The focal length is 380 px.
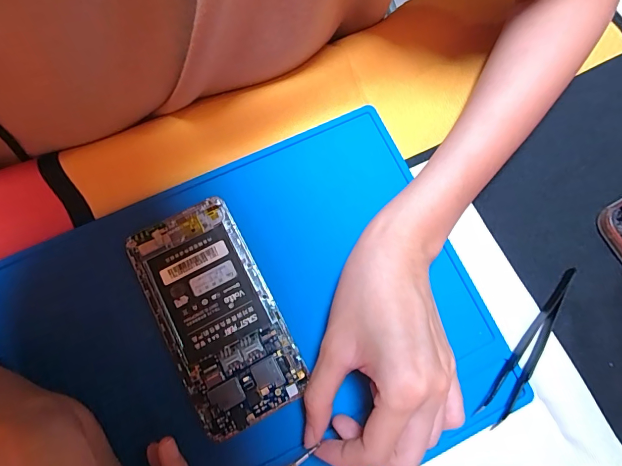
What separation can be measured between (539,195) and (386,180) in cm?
11.3

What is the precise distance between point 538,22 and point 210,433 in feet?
1.077

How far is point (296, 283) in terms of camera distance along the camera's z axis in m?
0.255

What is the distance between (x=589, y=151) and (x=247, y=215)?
0.261m

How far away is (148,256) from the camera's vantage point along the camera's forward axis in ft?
0.825

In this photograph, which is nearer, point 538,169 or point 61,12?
point 61,12

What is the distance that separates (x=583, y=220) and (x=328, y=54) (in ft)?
0.727

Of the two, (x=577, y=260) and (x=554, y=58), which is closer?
(x=554, y=58)

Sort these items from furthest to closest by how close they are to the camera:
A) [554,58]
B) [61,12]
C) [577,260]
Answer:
1. [577,260]
2. [554,58]
3. [61,12]

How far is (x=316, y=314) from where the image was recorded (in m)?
0.251

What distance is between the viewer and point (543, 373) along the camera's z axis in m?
0.243

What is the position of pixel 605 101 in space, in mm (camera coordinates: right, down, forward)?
(236, -105, 292)

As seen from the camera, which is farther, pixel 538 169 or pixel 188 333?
pixel 538 169

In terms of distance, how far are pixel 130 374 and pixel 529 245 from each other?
0.280m

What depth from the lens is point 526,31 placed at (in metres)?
0.237

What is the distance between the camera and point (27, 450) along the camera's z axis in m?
0.179

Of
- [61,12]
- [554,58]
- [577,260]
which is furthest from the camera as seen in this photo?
[577,260]

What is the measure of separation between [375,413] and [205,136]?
20.4 cm

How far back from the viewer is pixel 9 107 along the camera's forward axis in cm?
21.5

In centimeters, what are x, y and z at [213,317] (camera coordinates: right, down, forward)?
(-6.3, 5.4, 24.5)

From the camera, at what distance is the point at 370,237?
0.719 feet

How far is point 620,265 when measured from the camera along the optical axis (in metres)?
0.260

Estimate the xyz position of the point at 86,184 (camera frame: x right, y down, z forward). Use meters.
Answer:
(-0.154, -0.034, 0.260)
